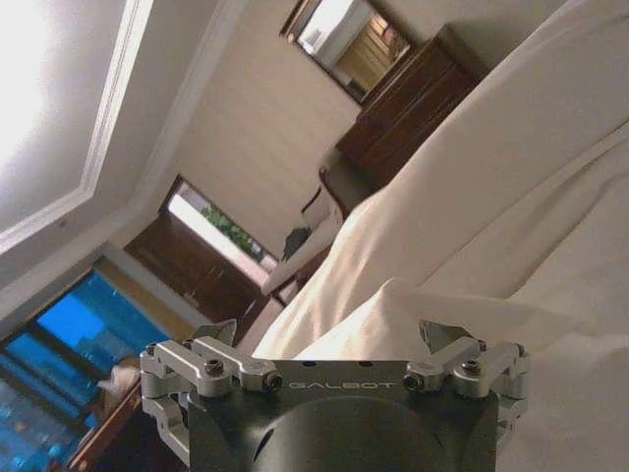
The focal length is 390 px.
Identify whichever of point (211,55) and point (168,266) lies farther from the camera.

point (168,266)

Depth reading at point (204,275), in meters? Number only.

4.93

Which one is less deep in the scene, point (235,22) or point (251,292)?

point (235,22)

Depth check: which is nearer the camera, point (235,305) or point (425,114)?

point (425,114)

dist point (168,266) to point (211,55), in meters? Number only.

2.58

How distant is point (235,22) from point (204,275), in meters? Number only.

2.96

